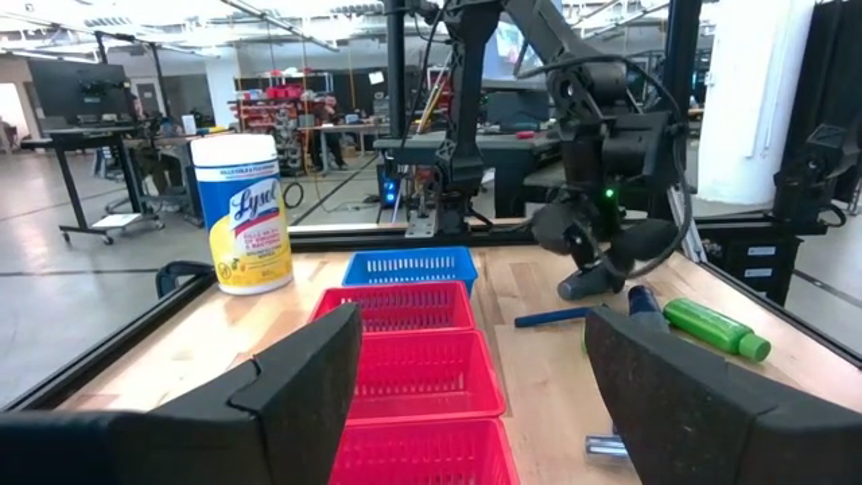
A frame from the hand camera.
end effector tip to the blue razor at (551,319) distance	12.6 inches
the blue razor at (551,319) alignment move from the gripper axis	right: 3.9 inches, down: 5.9 inches
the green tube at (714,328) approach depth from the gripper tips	9.6 inches
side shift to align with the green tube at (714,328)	right: 9.4 inches
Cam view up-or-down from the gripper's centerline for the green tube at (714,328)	down
